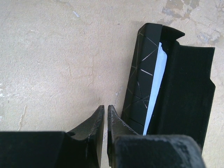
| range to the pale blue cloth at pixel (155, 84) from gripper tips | 80 mm |
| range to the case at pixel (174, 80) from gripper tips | 105 mm |
